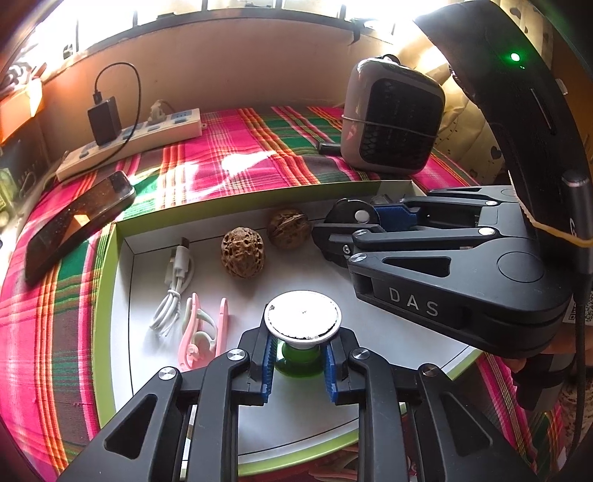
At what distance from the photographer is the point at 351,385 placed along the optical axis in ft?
0.22

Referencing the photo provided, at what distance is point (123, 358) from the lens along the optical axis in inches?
3.53

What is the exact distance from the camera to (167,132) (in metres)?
0.24

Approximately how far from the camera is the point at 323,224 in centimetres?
14.5

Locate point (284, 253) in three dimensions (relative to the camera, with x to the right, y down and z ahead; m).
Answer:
(-0.008, 0.001, 0.157)

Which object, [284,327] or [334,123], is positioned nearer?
[284,327]

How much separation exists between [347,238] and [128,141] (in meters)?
0.31

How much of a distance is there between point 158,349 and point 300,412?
85 millimetres

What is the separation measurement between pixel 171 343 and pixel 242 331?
43 mm

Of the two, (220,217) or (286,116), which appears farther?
(286,116)

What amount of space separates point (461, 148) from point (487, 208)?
0.64 metres

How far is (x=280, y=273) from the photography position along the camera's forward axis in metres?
0.15

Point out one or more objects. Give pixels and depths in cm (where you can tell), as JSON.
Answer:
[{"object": "power strip", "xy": [133, 142], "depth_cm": 22.6}, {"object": "shallow green-edged box", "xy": [111, 267], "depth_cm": 10.3}, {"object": "phone", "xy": [77, 222]}, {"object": "white cable", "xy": [174, 285]}, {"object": "green bottle", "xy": [298, 362], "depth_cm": 9.7}, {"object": "plaid-covered table", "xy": [259, 148], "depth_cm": 25.6}]

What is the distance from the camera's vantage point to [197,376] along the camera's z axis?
0.226 feet

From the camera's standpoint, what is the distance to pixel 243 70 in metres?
0.33

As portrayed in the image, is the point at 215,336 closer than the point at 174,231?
Yes

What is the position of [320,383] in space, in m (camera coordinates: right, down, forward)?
(0.013, 0.070, 0.106)

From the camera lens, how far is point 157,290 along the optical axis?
12.7 cm
